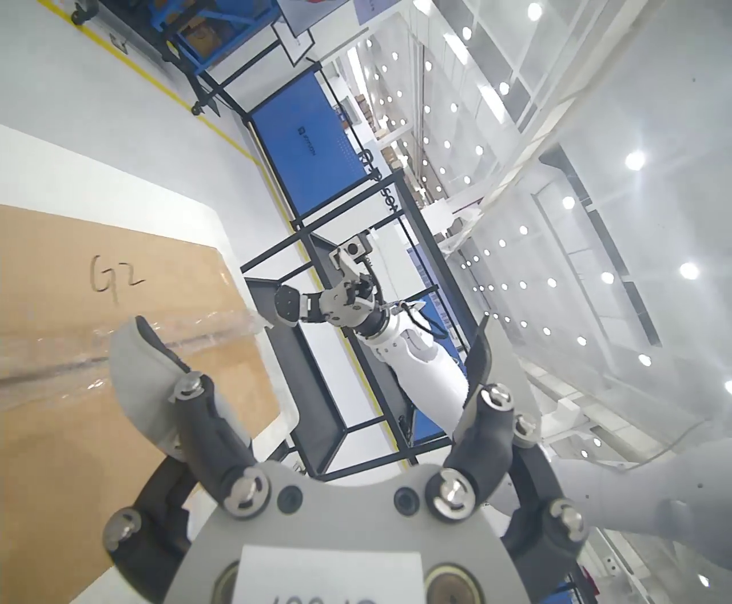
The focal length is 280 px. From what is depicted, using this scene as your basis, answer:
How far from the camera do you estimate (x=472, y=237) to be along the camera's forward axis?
18.965 ft

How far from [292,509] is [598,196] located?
4.96 meters

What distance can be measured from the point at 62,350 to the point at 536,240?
18.627 feet

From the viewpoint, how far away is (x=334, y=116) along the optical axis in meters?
3.09

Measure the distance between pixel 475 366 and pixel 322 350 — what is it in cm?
256.7

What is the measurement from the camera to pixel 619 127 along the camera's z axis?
2.96 m

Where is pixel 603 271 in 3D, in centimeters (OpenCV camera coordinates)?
(362.9, -51.1, 374.5)

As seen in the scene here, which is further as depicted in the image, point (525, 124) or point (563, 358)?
point (563, 358)

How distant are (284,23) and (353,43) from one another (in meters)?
1.19

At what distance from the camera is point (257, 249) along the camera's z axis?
2279 mm

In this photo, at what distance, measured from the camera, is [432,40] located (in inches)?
146.36

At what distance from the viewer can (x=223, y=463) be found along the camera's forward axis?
6.3 centimetres

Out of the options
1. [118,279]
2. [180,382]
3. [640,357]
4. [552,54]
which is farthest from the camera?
[640,357]

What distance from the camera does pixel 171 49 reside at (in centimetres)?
192.9

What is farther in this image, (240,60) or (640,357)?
(640,357)

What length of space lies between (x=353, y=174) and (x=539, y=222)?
3331 millimetres

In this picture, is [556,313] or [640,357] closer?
[640,357]

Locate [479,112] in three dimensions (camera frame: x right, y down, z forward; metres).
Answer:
(1.910, -2.855, 3.889)

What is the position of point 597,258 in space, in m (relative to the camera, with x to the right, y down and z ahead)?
(3.546, -0.699, 3.750)

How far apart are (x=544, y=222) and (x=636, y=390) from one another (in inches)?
112.77

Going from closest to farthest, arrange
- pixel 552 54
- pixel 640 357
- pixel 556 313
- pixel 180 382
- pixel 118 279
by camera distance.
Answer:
pixel 180 382 → pixel 118 279 → pixel 552 54 → pixel 640 357 → pixel 556 313

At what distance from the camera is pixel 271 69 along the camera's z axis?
9.670 ft

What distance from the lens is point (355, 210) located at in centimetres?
306.9
